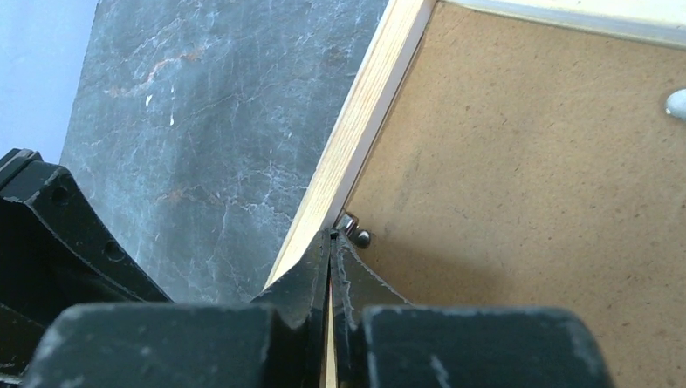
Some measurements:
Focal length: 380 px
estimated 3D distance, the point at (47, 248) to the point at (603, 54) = 0.200 m.
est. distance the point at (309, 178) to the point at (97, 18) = 0.369 m.
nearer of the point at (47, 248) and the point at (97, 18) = The point at (47, 248).
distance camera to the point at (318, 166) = 0.164 m.
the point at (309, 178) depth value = 0.183 m.
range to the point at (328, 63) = 0.183 m.
